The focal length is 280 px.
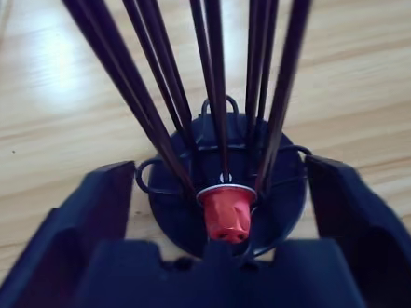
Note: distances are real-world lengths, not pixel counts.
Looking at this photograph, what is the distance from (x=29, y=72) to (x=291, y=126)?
0.774 ft

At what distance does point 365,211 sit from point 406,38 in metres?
0.231

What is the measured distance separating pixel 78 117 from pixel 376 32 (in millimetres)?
263

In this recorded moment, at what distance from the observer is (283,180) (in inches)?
7.26

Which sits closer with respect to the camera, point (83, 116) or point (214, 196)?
point (214, 196)

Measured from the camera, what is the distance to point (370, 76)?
223 mm

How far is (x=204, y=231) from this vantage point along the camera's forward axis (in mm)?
177

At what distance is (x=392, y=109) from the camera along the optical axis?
0.685 feet

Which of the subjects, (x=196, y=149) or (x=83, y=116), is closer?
(x=196, y=149)

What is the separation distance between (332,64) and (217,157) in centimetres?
13.0

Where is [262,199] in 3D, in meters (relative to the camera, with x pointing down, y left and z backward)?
(0.029, -0.036, -0.174)

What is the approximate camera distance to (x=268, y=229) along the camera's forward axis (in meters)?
0.173

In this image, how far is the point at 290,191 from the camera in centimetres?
18.3

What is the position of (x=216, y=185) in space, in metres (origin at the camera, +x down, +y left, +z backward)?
(0.017, -0.006, -0.151)

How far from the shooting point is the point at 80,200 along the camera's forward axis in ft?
0.273

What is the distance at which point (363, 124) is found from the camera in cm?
20.6

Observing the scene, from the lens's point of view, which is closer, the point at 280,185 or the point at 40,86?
the point at 280,185
